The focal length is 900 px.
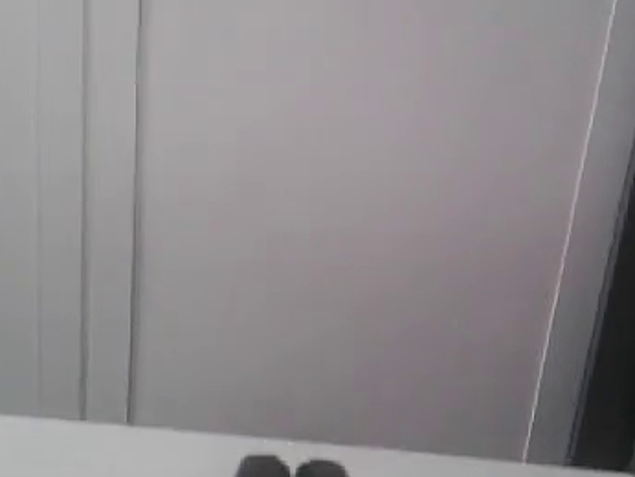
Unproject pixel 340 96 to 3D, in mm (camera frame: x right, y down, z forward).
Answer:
(27, -166, 1070)

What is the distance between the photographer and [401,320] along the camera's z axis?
3.685ft

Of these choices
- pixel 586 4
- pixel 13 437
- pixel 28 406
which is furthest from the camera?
pixel 28 406

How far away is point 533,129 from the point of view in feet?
3.468

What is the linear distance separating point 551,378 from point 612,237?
0.190 meters

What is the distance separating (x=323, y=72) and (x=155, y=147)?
224 mm

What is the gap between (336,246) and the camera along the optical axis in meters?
1.110

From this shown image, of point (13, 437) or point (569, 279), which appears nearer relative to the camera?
point (13, 437)

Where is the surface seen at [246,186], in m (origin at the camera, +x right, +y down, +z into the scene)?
(-0.086, -0.064, 1.104)

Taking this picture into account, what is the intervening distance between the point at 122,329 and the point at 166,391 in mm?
102

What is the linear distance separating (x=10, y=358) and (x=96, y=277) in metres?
0.172

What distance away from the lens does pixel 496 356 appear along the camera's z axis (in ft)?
3.689

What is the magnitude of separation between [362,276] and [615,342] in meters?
0.309

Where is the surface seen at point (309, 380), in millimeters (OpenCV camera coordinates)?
(-11, 183, 1154)

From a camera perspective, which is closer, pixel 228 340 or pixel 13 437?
pixel 13 437

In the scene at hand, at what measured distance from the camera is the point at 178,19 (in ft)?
3.504

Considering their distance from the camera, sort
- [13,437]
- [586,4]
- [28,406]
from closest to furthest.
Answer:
[13,437], [586,4], [28,406]

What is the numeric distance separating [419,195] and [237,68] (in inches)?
10.32

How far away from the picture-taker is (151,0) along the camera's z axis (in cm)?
106.6

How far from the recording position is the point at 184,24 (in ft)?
3.507

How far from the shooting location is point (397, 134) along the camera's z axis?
3.522ft

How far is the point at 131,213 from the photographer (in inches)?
44.27
